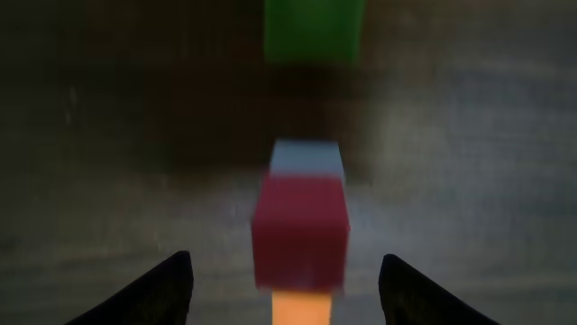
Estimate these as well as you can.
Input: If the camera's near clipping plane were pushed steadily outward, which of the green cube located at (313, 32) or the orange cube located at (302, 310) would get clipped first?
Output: The green cube
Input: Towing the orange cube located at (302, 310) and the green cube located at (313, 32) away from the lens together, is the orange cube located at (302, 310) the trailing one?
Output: No
